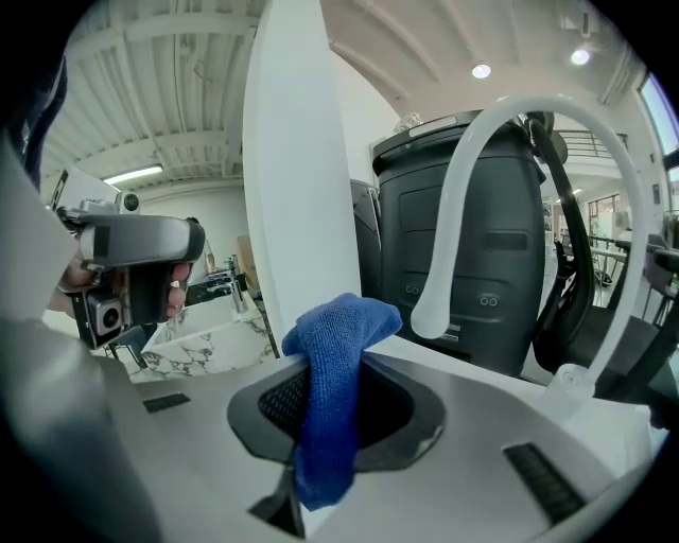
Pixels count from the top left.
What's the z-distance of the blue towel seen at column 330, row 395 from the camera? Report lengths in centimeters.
7.8 cm
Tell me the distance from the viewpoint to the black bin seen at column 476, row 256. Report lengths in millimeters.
342 mm
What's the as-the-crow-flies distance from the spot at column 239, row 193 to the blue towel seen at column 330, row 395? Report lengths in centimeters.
413.7 cm
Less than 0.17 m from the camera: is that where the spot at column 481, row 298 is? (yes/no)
no
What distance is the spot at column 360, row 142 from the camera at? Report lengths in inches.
58.2 in
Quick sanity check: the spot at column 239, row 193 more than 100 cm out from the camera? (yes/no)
yes
